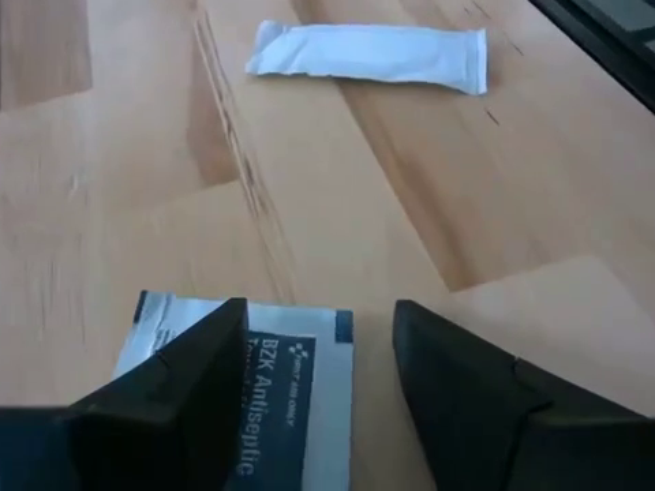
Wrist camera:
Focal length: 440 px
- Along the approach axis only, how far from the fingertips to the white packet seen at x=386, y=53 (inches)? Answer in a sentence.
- Looking down the gripper's axis, the fingertips are behind the white packet seen at x=386, y=53 by 4.2 inches.
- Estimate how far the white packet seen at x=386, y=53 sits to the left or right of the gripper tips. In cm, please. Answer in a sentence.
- The lateral offset of the white packet seen at x=386, y=53 from the gripper fingertips is 3.1 centimetres to the right.
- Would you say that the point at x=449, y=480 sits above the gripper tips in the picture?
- No.
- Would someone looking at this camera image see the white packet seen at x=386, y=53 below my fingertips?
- No.
